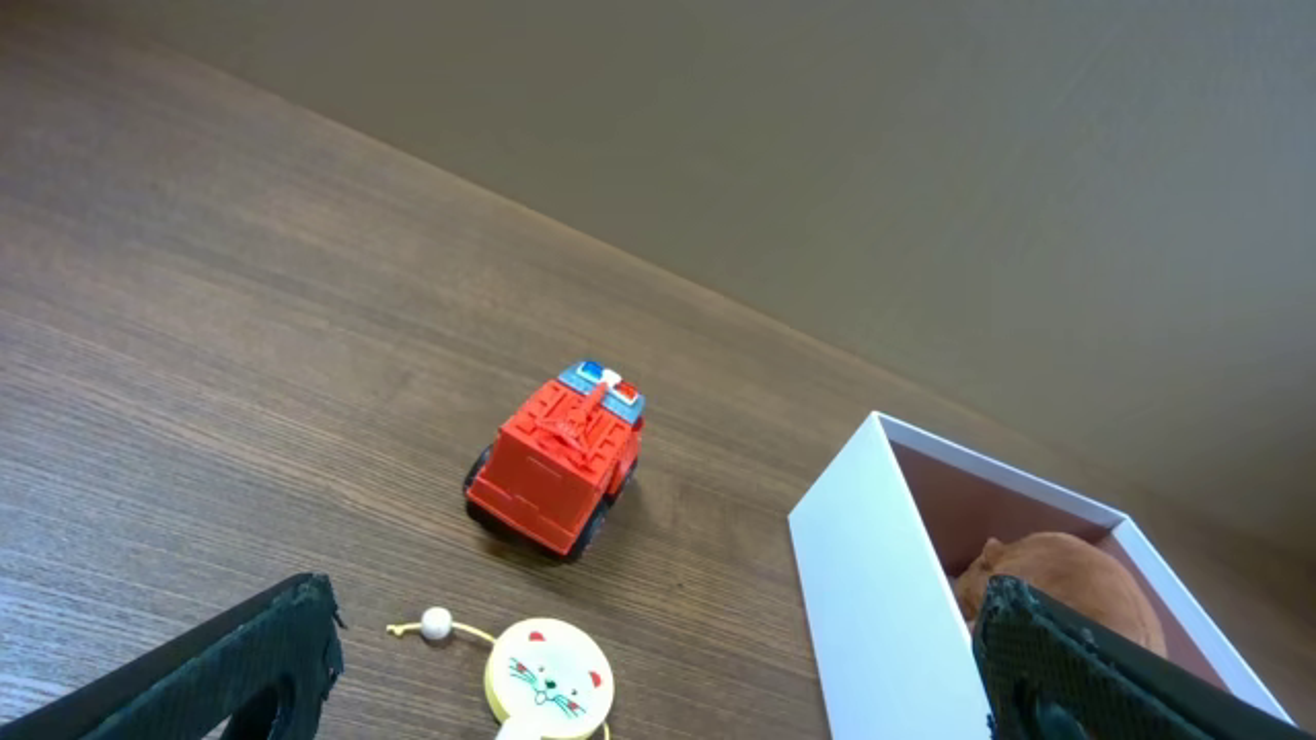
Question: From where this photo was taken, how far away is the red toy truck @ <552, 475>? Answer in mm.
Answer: 271 mm.

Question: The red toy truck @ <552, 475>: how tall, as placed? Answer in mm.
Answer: 69 mm.

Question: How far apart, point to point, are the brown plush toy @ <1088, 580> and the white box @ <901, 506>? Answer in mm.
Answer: 122 mm.

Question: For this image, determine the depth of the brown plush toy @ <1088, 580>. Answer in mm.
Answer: 338 mm.

